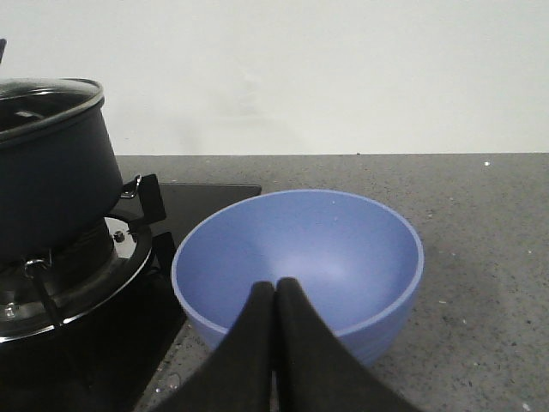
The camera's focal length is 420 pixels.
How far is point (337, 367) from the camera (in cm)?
7.2
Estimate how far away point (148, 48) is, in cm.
55.9
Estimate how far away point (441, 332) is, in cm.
27.8
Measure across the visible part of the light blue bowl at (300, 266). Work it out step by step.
Physical size ≈ 14.0 cm
Edge pixels: (173, 260), (419, 284)
Size in pixels = √((419 - 173)² + (284 - 260)²) = 247 px
